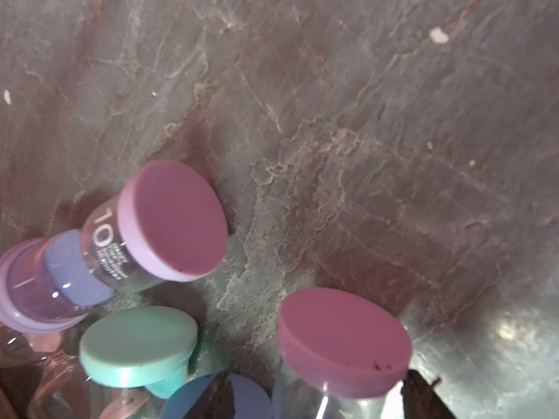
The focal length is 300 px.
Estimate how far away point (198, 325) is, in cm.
14.9
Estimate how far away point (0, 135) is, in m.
0.182
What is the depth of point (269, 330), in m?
0.135
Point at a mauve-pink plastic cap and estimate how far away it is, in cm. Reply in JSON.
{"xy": [172, 224], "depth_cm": 10.6}
